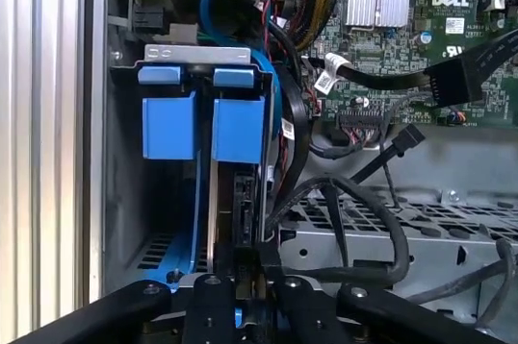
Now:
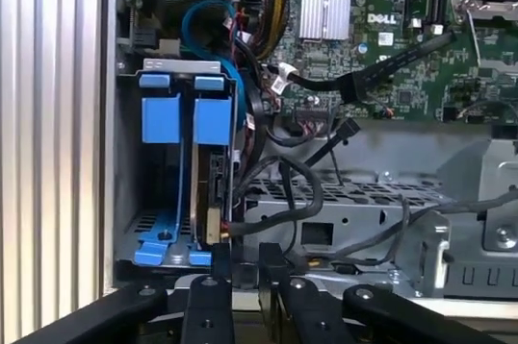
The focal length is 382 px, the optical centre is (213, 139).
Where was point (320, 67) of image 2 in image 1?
[370, 62]
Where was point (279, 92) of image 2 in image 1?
[326, 91]
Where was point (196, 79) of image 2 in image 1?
[217, 72]
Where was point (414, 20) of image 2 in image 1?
[496, 0]
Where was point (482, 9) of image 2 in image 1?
out of view
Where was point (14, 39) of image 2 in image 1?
[11, 32]
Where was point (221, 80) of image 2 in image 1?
[251, 73]
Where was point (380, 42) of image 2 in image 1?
[448, 30]
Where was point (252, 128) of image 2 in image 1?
[290, 137]
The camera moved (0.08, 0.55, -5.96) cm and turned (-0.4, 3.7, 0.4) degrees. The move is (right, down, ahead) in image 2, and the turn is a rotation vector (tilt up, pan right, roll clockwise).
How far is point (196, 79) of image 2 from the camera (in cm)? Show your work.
Match in image 1: (217, 72)
Lens distortion: small
Corrected for the turn = (217, 72) rotated by (0.4, -3.7, -0.4) degrees = (192, 69)
Parallax in y = 69 - 79 = -10 px
Pixels from centre = 69 - 139 = -70 px
Depth = (focal length × move down - pixels from centre × move ahead) / parallax = (382 × 0.55 - (-70) × (-5.96)) / (-10) = (210.1 - 417.2) / (-10) = -207.1 / (-10) = 20.7 cm
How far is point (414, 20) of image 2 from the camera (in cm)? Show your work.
Match in image 1: (496, 0)
Lens distortion: small
Corrected for the turn = (496, 0) rotated by (0.4, -3.7, -0.4) degrees = (459, 1)
Parallax in x = 459 - 414 = 45 px
Pixels from centre = 459 - 213 = 246 px
Depth = (focal length × move right - pixels from centre × move ahead) / parallax = (382 × 0.08 - 246 × (-5.96)) / 45 = (30.56 - (-1466.16)) / 45 = 1496.72 / 45 = 33.3 cm
